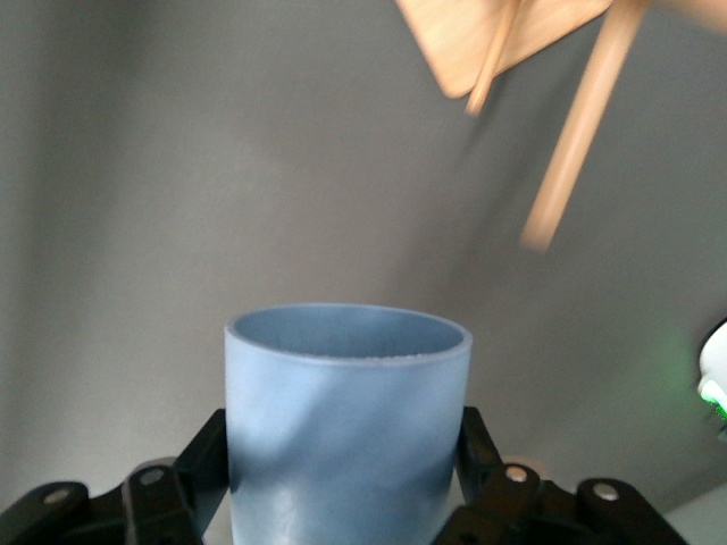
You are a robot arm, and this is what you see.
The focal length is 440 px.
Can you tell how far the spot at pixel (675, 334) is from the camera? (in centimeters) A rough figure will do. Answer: 56 cm
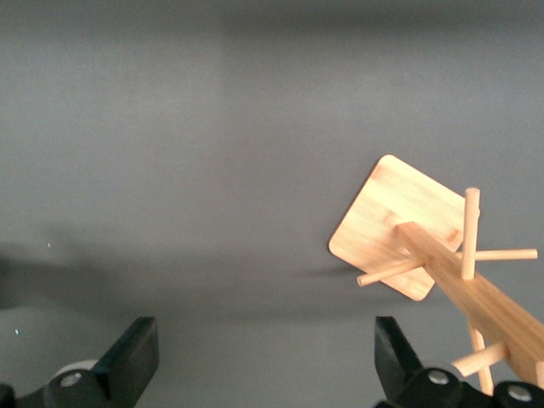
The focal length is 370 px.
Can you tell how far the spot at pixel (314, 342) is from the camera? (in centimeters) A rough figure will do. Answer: 56 cm
